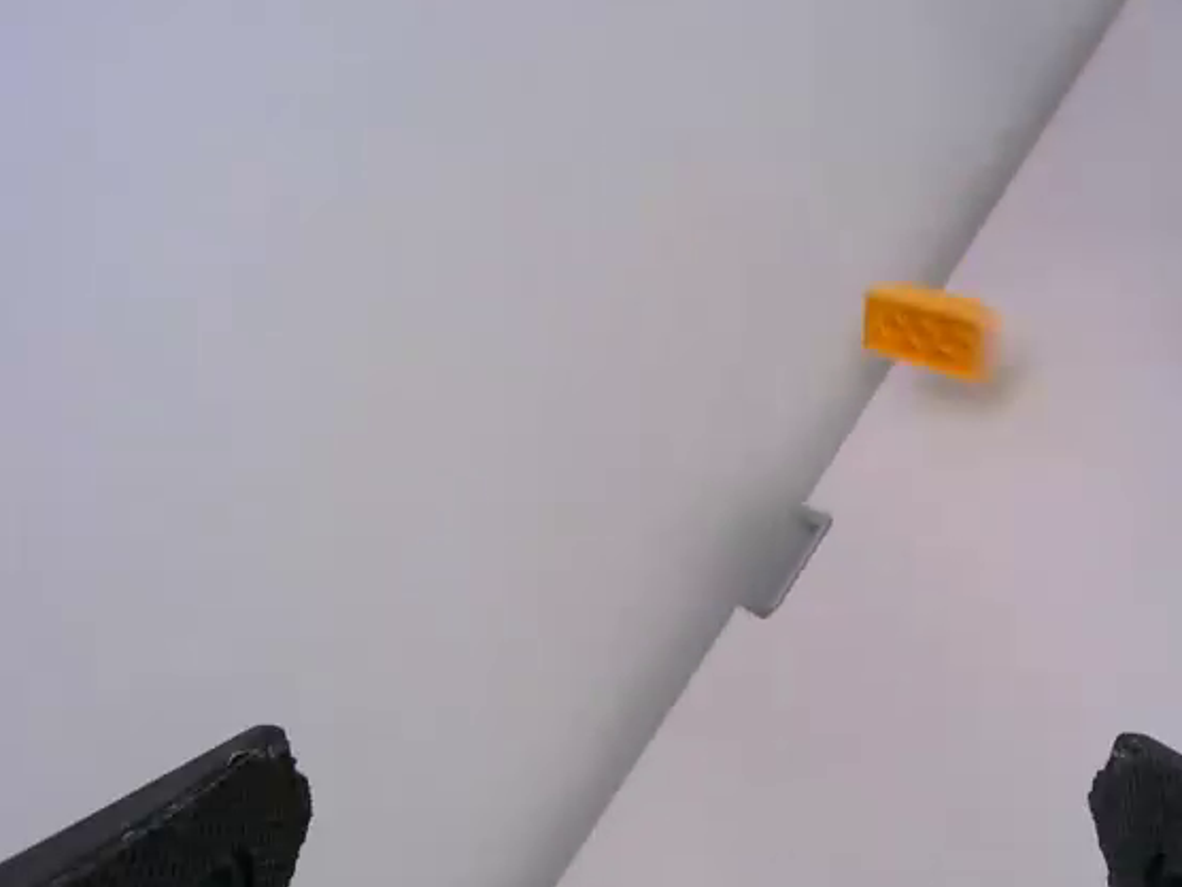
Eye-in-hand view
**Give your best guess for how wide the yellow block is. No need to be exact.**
39 millimetres

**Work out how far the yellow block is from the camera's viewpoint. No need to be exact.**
426 millimetres

